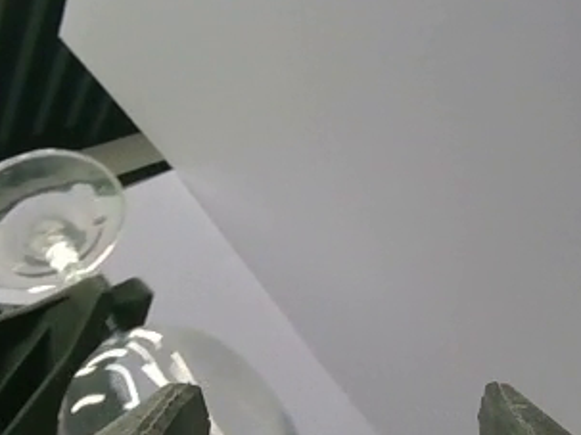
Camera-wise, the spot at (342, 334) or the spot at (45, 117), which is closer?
The spot at (342, 334).
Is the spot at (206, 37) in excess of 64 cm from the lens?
Yes.
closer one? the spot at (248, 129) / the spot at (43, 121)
The spot at (248, 129).
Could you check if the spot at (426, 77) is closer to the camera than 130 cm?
Yes.
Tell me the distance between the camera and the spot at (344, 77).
83.8 cm.
